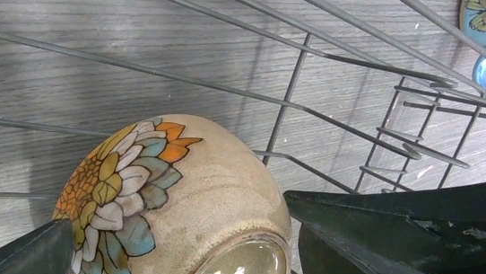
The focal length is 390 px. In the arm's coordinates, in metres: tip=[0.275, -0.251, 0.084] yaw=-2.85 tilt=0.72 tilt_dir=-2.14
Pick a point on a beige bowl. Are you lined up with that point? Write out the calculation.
Beige bowl: at (171, 201)
Where the gripper would land, going straight down: (183, 228)
Offset right in the picture ≈ -0.010 m
Offset up in the picture ≈ 0.019 m
Picture right, in the arm's axes = (cos(yaw), sin(yaw)) = (cos(-2.85), sin(-2.85)) = (-0.958, -0.287)
Picture up, in the arm's axes = (-sin(yaw), cos(yaw)) = (0.287, -0.958)
Move = offset right × picture right + offset up × picture up = -0.010 × (-0.958, -0.287) + 0.019 × (0.287, -0.958) = (0.015, -0.015) m
Goal = tip + move = (0.275, -0.251) + (0.015, -0.015) = (0.290, -0.266) m
Length of the move = √(0.015² + (-0.015)²) = 0.021 m
Lined up (within 0.02 m)? 0.021 ≥ 0.02, so no
